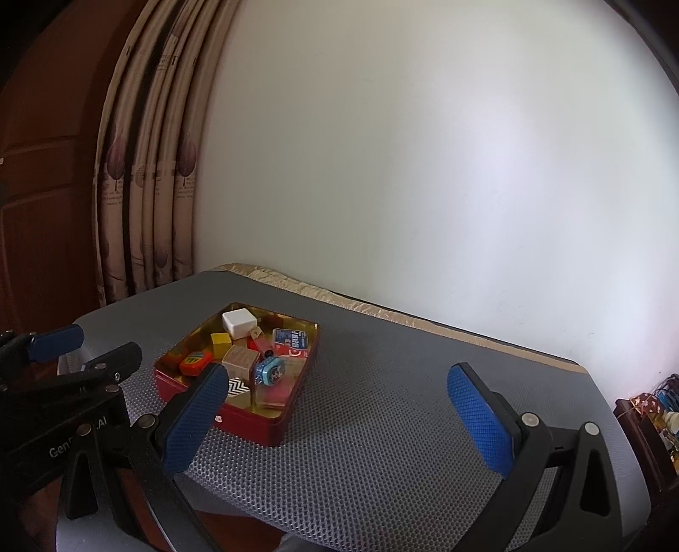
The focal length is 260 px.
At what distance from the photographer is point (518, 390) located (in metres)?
0.413

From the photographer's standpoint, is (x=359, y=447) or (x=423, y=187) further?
(x=423, y=187)

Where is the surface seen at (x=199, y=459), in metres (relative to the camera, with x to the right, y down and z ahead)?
(-0.153, 0.186, 0.211)

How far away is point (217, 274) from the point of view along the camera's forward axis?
2.333 ft

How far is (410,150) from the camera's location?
0.583 metres

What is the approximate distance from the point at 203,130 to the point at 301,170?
1.600ft

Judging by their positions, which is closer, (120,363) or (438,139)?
(120,363)

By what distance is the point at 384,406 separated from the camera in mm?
355

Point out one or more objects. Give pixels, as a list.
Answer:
- grey mesh-covered counter (382, 424)

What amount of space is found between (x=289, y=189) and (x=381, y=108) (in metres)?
0.356

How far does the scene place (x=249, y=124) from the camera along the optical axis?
0.701m

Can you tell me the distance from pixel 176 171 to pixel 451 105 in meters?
0.917

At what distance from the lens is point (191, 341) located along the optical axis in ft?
1.135

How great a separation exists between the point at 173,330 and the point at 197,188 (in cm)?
66.8

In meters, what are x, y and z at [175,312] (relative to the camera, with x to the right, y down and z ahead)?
(-0.344, 0.049, 0.473)

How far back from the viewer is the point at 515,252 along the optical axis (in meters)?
0.563

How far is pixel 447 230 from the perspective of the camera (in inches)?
24.15

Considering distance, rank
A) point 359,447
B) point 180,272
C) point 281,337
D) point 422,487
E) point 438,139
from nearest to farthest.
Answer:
point 422,487 → point 359,447 → point 281,337 → point 438,139 → point 180,272
